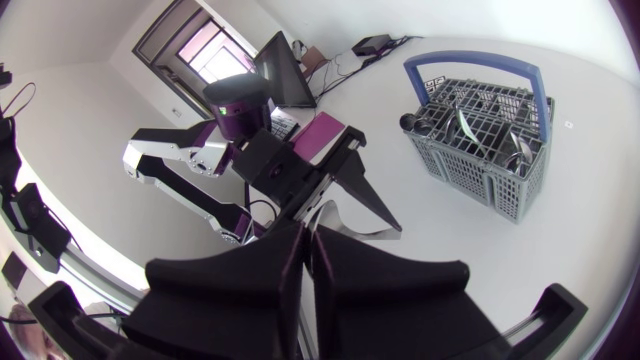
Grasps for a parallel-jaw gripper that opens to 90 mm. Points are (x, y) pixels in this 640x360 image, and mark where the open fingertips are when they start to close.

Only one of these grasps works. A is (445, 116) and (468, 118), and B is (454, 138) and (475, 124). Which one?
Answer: B

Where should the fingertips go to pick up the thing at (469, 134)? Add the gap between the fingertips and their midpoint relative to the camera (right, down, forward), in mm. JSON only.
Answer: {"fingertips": [[455, 133], [477, 126]], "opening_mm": 32, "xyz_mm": [191, -47, 230]}

